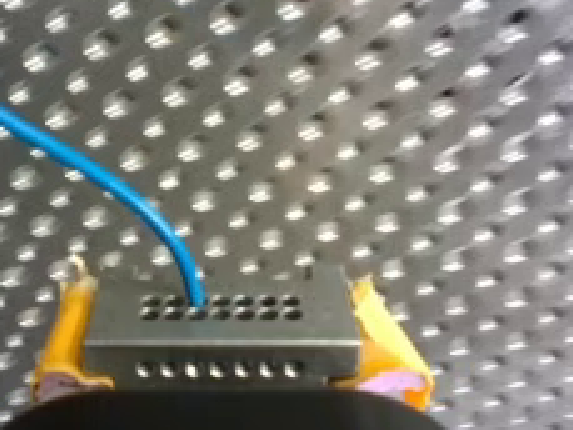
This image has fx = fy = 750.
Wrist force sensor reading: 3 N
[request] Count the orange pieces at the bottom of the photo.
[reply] Two orange pieces.
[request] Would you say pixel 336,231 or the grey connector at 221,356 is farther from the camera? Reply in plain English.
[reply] Pixel 336,231 lies farther out.
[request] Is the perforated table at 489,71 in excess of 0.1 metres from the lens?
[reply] Yes
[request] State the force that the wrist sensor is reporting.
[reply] The wrist sensor is reporting a force of 3 N.
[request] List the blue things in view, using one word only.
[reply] Cable
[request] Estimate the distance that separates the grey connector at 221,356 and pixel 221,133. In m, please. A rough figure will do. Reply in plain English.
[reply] Roughly 0.14 metres.
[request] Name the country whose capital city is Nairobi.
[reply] Nairobi is the capital of Kenya.
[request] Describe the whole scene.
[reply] A grey metal block with rows of round holes sits between two orange pieces near the bottom of the photo. A blue cable curves in from the left and meets the block. Behind them is a shiny metal surface with a regular pattern of spots, and a dark shape runs along the bottom edge.
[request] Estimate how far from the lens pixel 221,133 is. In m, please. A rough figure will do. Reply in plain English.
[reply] The depth is 0.24 metres.
